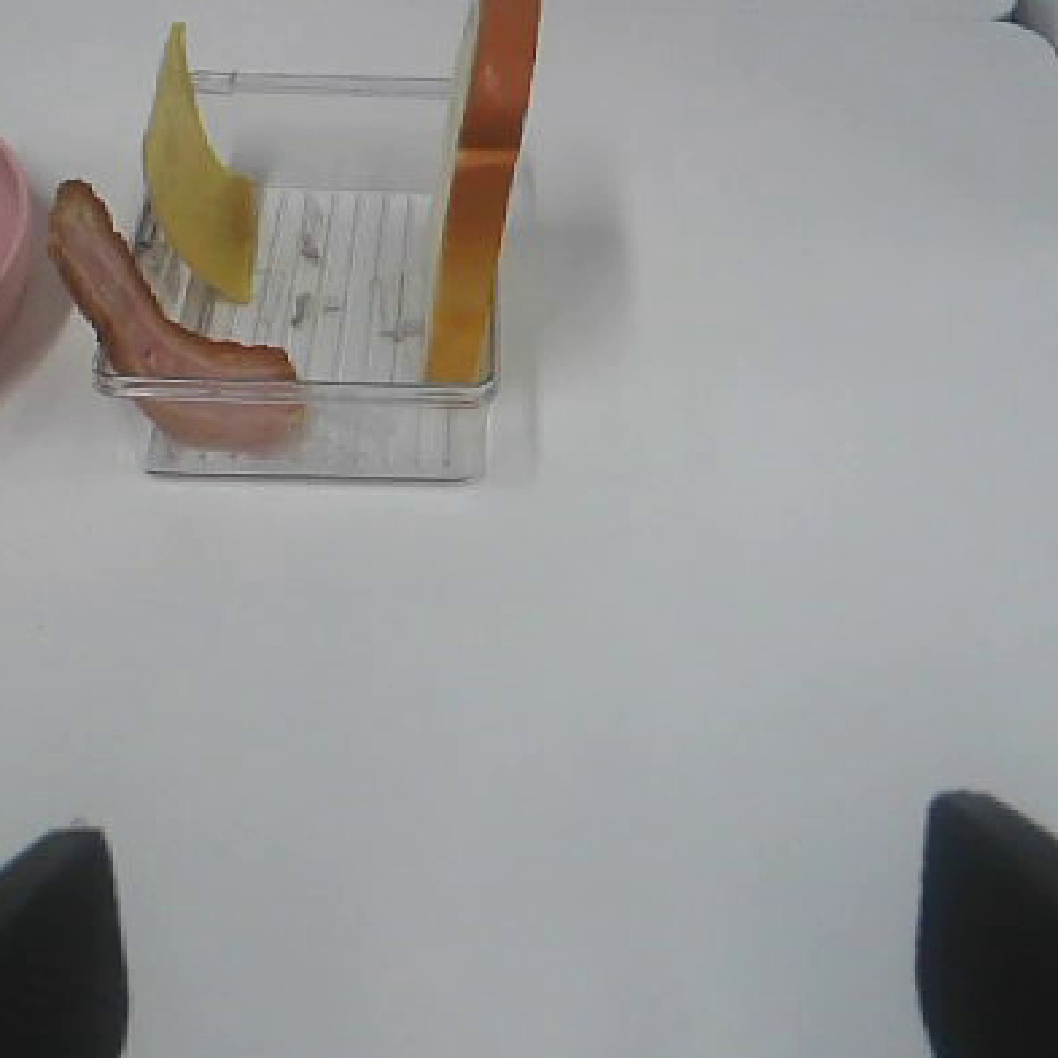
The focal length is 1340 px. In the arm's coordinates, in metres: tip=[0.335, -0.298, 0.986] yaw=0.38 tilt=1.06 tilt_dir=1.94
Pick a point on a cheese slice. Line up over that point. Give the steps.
Cheese slice: at (496, 52)
Going straight down, the gripper lands: below the picture
Offset right in the picture ~ 0.006 m
Offset up in the picture ~ 0.336 m
Picture right, in the arm's axes = (cos(yaw), sin(yaw)) = (cos(0.38), sin(0.38)) = (0.929, 0.371)
Picture up, in the arm's axes = (-sin(yaw), cos(yaw)) = (-0.371, 0.929)
Move = offset right * picture right + offset up * picture up = 0.006 * (0.929, 0.371) + 0.336 * (-0.371, 0.929) = (-0.119, 0.314) m
New position = tip + move = (0.335, -0.298) + (-0.119, 0.314) = (0.216, 0.016) m
Length of the move = sqrt((-0.119)**2 + 0.314**2) = 0.336 m
Lined up before moving (within 0.02 m)? 0.336 >= 0.02, so no
